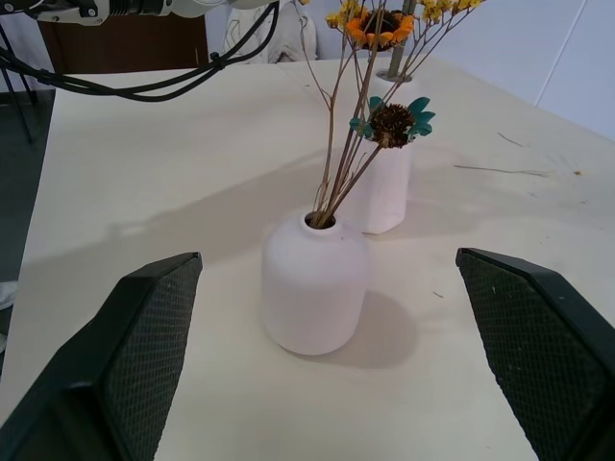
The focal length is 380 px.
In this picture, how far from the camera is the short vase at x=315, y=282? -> 22.2 cm.
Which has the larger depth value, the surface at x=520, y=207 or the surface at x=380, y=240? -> That would be the surface at x=520, y=207.
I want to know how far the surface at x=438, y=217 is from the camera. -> Around 40.6 cm.
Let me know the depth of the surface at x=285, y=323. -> Approximately 24.9 cm.
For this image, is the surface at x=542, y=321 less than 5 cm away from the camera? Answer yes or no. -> No.
